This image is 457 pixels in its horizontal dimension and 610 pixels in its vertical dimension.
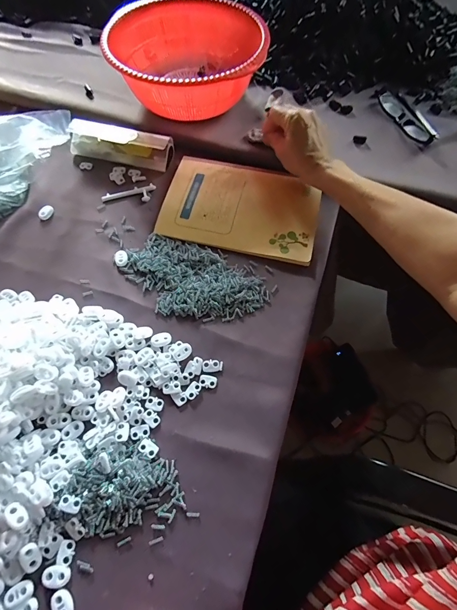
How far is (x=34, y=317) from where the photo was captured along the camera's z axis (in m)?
0.374

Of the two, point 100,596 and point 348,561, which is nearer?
point 100,596

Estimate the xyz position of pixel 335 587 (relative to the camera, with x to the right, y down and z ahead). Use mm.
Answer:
(112, 295, 349)

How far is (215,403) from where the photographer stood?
0.348m

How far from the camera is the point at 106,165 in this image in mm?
514

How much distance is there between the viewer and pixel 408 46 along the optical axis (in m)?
0.577

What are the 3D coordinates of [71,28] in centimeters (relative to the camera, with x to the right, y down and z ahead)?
(-30.9, -54.4, 65.8)

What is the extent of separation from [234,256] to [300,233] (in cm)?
9.0

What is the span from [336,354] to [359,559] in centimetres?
55.7

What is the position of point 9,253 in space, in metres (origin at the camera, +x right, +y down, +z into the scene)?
(-0.284, -0.066, 0.433)

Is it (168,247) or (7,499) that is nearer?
(7,499)

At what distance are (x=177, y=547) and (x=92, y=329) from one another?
9.03 inches

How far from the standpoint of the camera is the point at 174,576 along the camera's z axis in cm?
28.2

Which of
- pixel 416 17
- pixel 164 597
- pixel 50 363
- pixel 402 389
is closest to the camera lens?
pixel 164 597

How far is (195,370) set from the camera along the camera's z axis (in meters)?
0.360

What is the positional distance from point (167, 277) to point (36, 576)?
30.5 cm

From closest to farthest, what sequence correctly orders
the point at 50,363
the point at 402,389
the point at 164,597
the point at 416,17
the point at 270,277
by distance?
1. the point at 164,597
2. the point at 50,363
3. the point at 270,277
4. the point at 416,17
5. the point at 402,389

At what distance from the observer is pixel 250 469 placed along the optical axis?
0.320 meters

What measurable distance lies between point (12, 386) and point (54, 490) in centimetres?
10.5

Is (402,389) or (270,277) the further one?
(402,389)

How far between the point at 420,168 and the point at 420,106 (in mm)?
152

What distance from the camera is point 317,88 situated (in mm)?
564

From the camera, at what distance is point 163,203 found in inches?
18.42
